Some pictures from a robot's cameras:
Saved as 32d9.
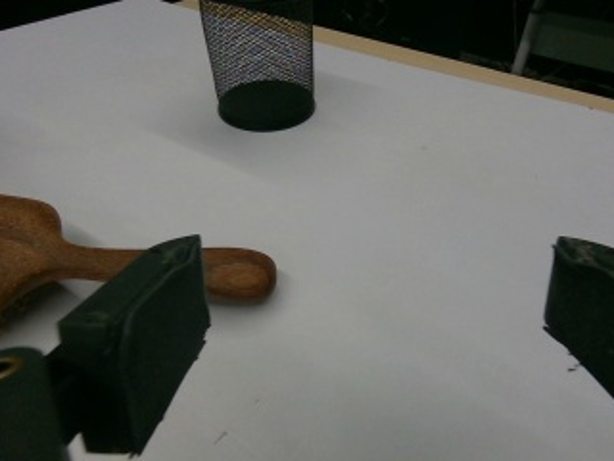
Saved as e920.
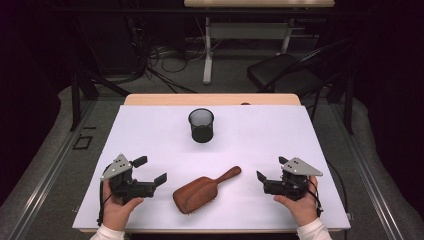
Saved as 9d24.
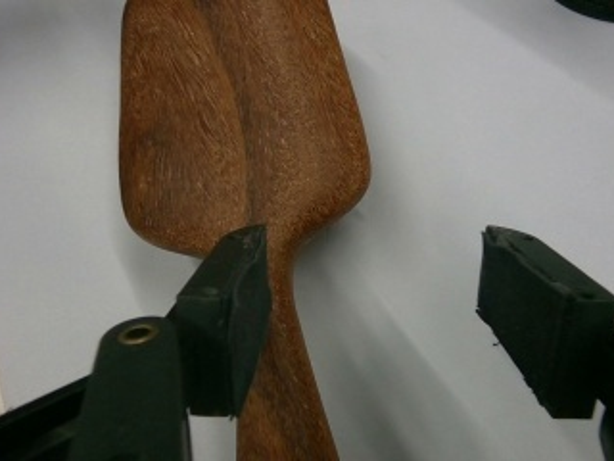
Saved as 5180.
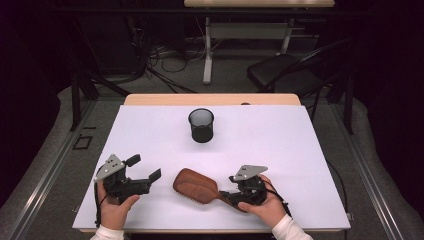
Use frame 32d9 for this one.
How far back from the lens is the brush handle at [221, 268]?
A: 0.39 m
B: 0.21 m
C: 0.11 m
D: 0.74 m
B
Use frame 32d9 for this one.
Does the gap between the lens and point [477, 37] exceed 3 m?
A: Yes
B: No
B
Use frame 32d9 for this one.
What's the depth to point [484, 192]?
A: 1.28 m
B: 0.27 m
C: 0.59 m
B
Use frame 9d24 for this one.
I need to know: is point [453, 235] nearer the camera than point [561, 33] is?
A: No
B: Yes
B
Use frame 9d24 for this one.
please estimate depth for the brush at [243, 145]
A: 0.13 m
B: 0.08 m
A
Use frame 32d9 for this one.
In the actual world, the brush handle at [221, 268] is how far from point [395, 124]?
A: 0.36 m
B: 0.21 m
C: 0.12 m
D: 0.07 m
B
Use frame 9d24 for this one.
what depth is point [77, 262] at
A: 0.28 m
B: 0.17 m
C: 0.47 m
B
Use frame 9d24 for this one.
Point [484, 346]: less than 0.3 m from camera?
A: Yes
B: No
A
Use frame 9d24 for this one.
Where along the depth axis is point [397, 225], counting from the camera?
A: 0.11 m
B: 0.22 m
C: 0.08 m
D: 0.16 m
D
